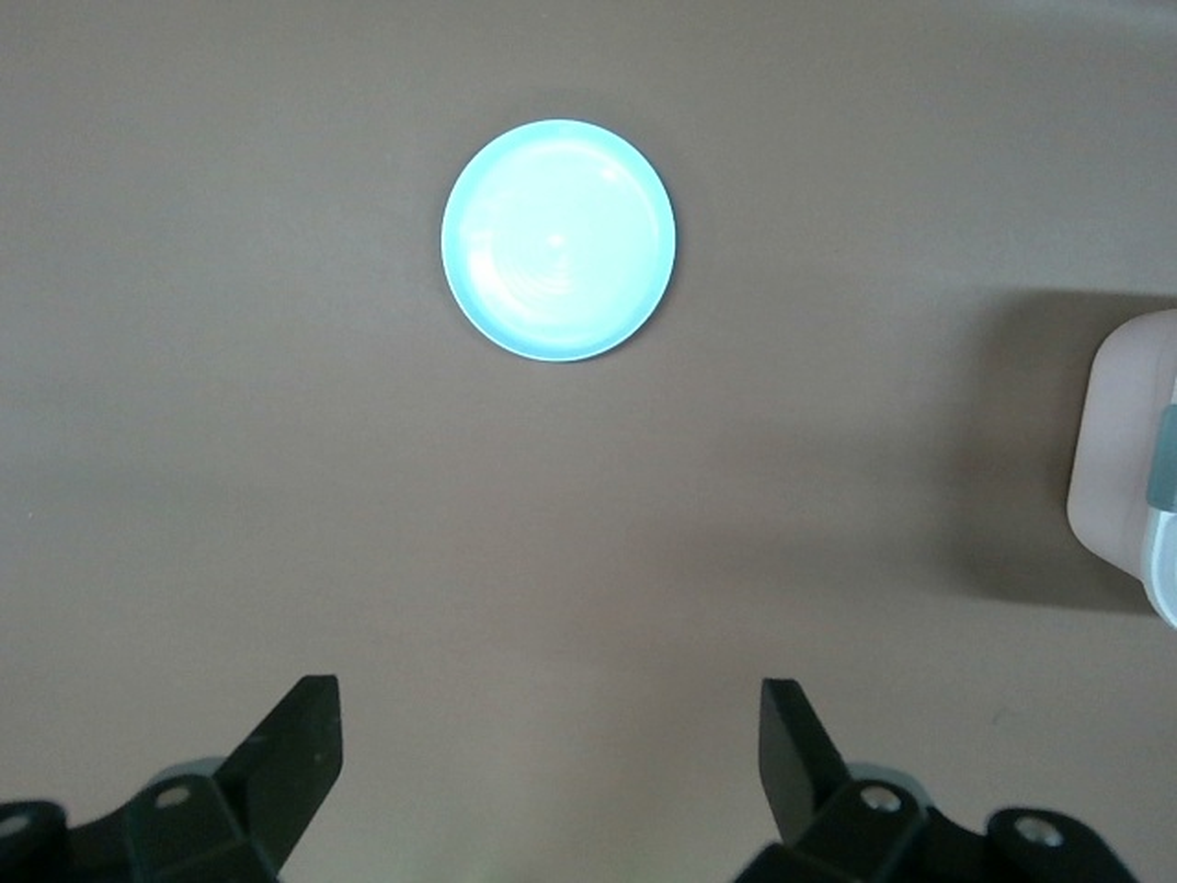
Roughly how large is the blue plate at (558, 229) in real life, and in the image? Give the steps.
Real span ≈ 18.5 cm
Edge pixels: (558, 120), (558, 359)
Span in the image = 359 − 120 = 239 px
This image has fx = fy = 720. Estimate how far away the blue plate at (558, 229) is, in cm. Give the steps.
Distance from the camera = focal length × real span ÷ span in the image = 720 × 18.5 ÷ 239 = 55.7 cm
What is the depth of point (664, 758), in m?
0.637
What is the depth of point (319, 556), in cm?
63.0
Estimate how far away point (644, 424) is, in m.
0.594
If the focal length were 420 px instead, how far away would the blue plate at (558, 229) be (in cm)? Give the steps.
Distance from the camera = focal length × real span ÷ span in the image = 420 × 18.5 ÷ 239 = 32.5 cm
